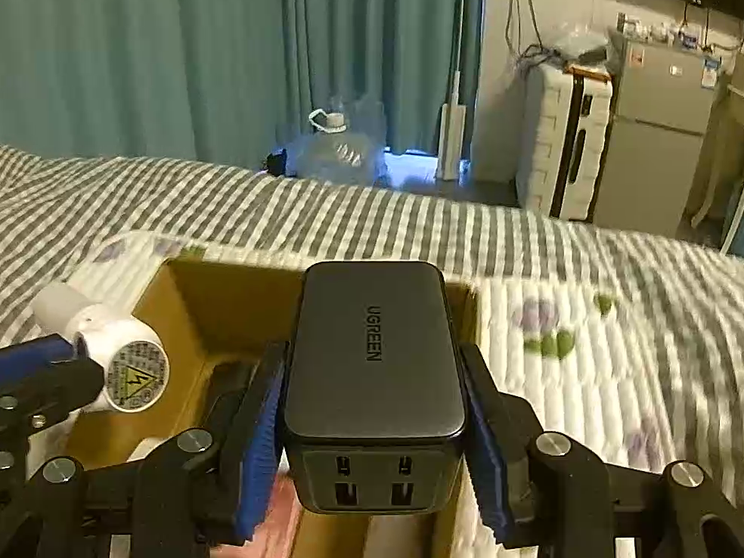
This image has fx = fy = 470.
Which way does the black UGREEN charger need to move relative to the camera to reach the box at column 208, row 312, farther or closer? farther
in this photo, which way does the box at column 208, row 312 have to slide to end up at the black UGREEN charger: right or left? right
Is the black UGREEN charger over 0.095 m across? no
